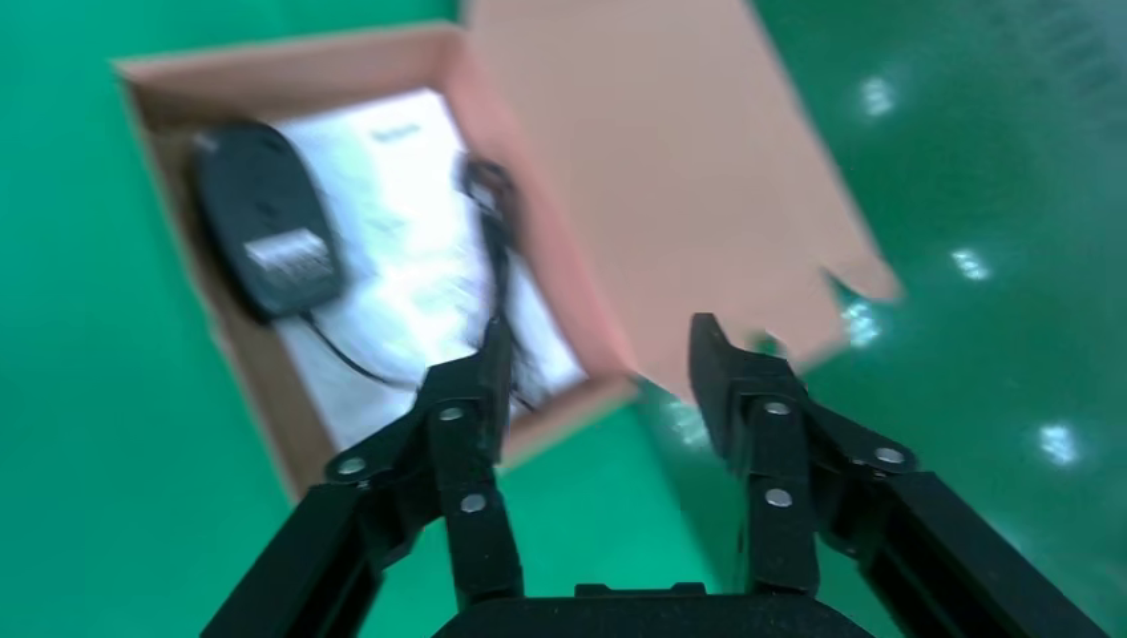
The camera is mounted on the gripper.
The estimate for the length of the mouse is 10.3 centimeters.
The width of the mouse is 5.5 centimeters.
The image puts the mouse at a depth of 29.2 centimeters.
